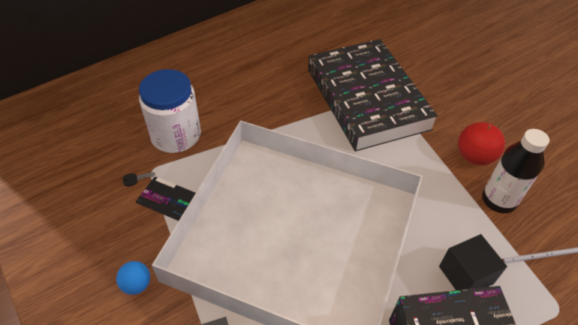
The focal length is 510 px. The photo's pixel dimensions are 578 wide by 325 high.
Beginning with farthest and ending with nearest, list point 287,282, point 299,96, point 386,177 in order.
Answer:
point 299,96 > point 386,177 > point 287,282

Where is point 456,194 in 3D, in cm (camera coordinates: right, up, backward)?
(25.2, -4.9, -77.9)

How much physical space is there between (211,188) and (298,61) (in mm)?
333

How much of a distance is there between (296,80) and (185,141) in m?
0.247

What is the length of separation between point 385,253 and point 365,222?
5.4cm

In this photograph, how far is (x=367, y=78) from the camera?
2.903ft

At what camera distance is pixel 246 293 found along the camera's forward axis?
67.1 centimetres

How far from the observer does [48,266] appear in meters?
0.691

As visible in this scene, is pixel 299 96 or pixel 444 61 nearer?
pixel 299 96

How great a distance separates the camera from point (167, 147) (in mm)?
802

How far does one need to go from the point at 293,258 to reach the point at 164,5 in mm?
553

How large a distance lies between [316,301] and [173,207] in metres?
0.252

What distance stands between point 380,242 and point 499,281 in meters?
0.163

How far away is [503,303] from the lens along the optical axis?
595mm

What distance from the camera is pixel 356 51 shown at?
92.9 centimetres

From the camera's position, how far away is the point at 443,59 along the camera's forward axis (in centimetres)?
97.2

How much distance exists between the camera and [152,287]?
2.217ft

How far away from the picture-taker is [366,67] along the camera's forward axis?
0.903 m

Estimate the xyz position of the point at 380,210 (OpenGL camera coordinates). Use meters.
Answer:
(0.135, -0.071, -0.755)

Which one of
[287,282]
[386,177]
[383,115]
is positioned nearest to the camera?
[287,282]

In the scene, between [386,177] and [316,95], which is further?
[316,95]

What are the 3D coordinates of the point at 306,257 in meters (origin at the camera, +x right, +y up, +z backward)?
(0.024, -0.131, -0.706)
